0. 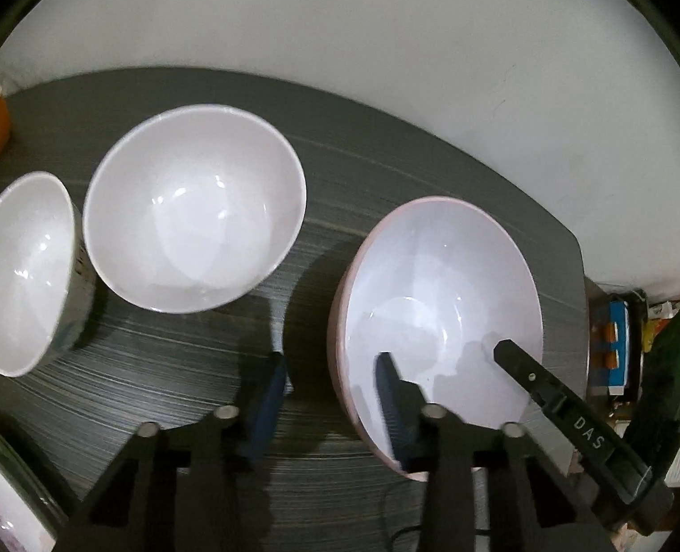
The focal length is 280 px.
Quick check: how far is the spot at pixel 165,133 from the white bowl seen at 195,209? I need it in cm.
4.9
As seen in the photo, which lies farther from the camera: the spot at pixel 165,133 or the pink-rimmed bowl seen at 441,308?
pink-rimmed bowl seen at 441,308
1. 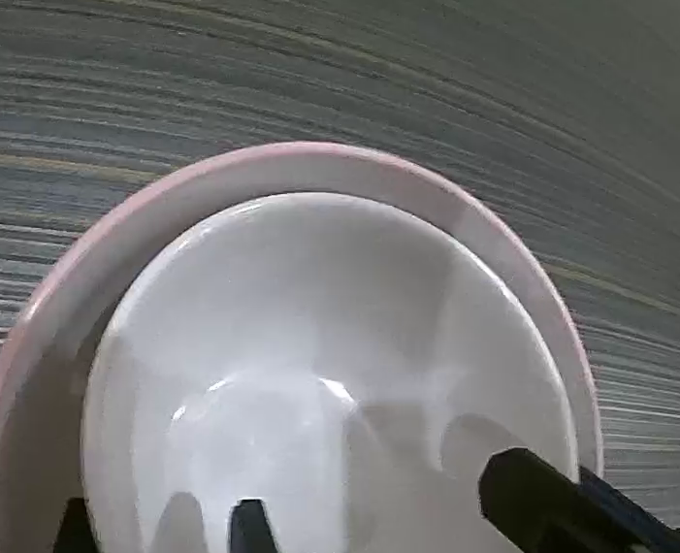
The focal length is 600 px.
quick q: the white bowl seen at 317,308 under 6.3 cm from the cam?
No
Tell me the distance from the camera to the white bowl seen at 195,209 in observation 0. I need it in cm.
13.9
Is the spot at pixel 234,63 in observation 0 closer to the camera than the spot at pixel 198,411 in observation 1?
No
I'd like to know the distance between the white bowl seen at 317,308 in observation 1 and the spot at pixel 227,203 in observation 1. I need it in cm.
4.0
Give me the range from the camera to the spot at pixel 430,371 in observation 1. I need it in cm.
15.5
